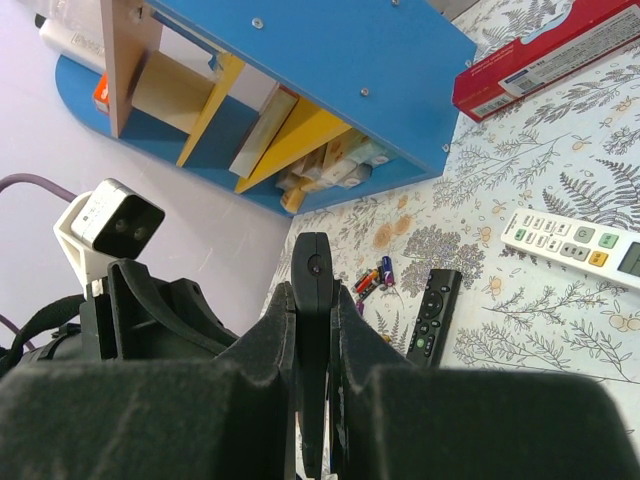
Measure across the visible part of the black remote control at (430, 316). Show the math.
Actual span ≈ 3.3 cm
Edges: (418, 313), (450, 321)
Span in pixels = √((450 − 418)² + (321 − 313)²) = 33 px
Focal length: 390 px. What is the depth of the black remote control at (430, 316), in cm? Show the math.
Depth = focal length × actual span / span in pixels = 390 × 3.3 / 33 = 39.0 cm
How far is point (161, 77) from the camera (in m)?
0.646
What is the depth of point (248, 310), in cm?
87.7
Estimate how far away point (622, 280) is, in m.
0.253
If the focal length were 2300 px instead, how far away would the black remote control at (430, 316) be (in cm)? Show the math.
Depth = focal length × actual span / span in pixels = 2300 × 3.3 / 33 = 230.0 cm
